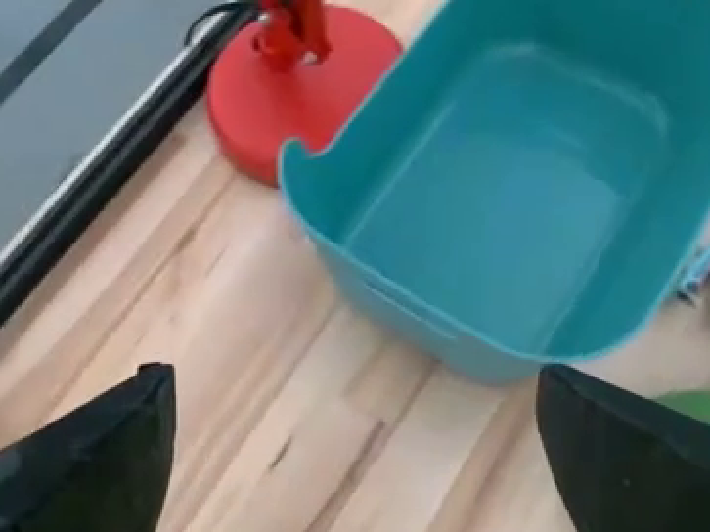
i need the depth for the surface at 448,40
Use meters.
approximately 0.416 meters

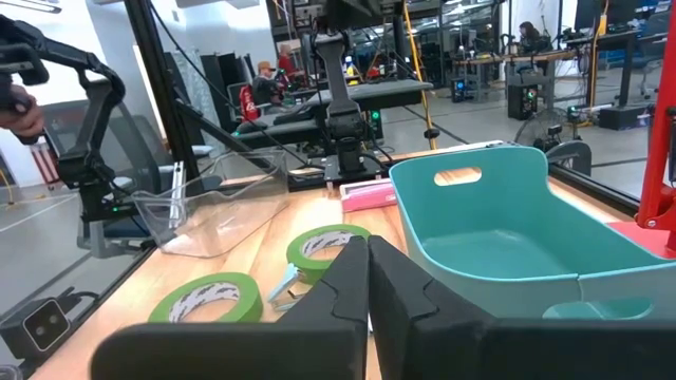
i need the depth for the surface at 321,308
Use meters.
approximately 0.062 meters

